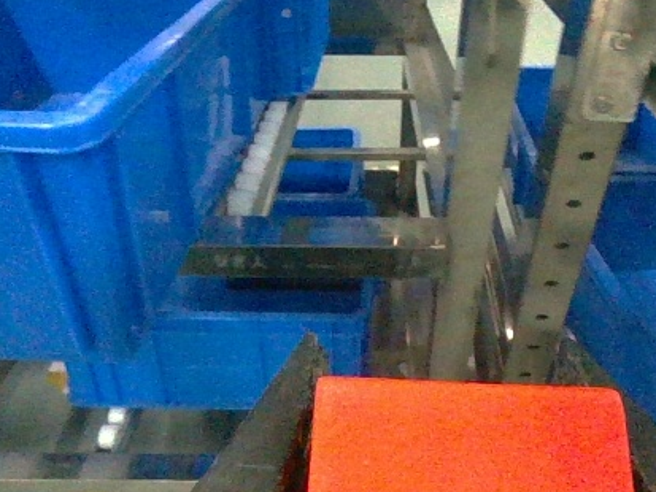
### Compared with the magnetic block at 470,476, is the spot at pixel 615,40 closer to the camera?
No

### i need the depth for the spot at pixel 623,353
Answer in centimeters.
70.8

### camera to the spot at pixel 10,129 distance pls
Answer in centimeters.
30.1

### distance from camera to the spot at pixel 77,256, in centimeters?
35.9

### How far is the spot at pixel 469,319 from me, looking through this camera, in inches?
23.3

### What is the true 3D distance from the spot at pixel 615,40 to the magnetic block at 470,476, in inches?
17.0

